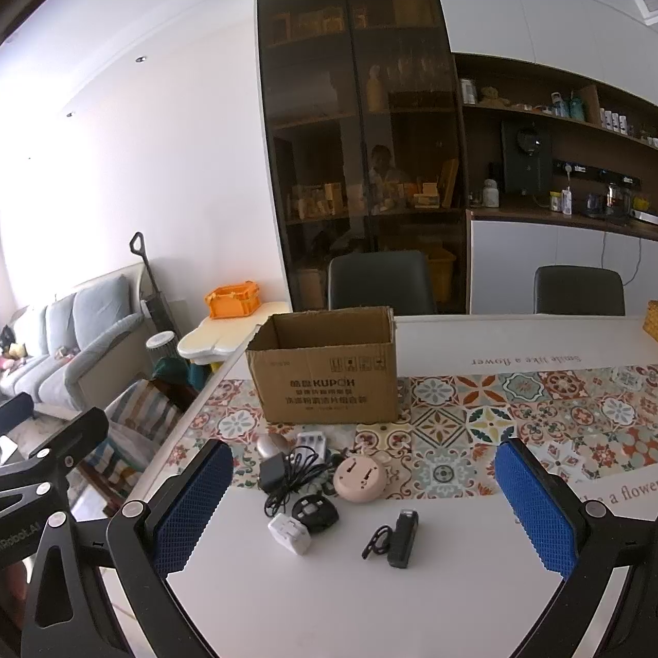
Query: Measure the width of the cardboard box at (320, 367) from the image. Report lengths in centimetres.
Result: 22.8 centimetres
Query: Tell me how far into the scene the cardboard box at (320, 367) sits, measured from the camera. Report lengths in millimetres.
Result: 468 millimetres
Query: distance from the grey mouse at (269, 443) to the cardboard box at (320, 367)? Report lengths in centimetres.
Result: 14.5 centimetres
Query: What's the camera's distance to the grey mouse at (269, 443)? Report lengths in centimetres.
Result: 46.2 centimetres
